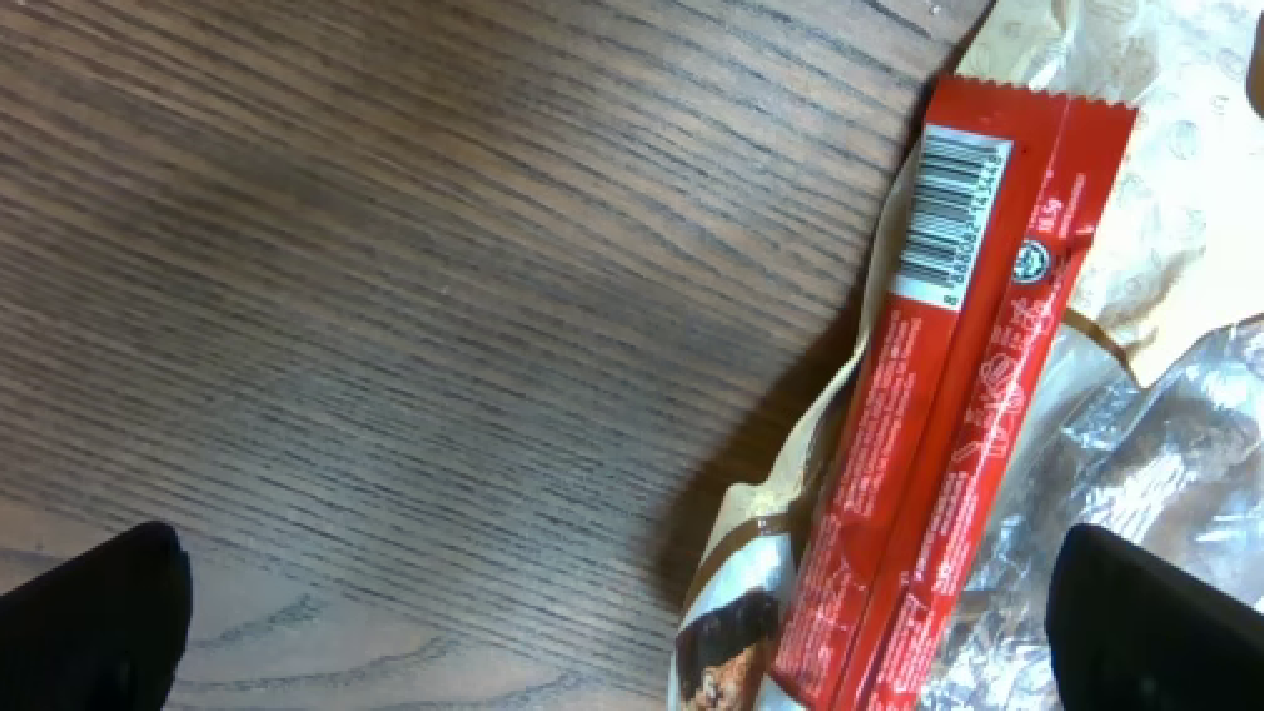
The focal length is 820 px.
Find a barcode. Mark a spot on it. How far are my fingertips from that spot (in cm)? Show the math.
Where the fingertips would meet: at (600, 570), depth ≈ 9.5 cm
Barcode: at (964, 156), depth ≈ 14.9 cm
Ahead = object depth - fingertip depth = 14.9 - 9.5 = 5.4 cm
Right of the fingertips ≈ 6.7 cm
Down from the fingertips ≈ -5.7 cm
Straight-line distance = √(ahead² + right² + down²) = √(5.4² + 6.7² + (-5.7)²) = 10.3 cm
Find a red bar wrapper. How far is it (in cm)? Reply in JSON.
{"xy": [1019, 153], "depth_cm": 14.5}
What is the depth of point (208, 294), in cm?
16.0
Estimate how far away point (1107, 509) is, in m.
0.157
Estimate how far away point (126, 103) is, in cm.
15.0
